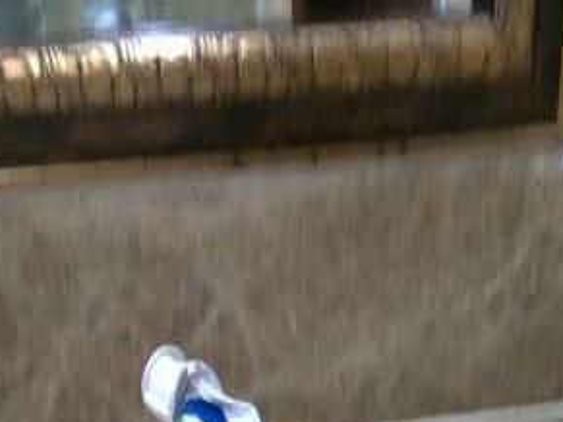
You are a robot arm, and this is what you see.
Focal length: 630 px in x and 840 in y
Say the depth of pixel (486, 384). 38.9 centimetres
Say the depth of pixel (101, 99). 31.9 centimetres
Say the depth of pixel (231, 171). 34.6 centimetres
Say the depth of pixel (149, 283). 34.6 centimetres
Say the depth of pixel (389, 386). 37.8 centimetres
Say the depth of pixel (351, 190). 35.8 centimetres
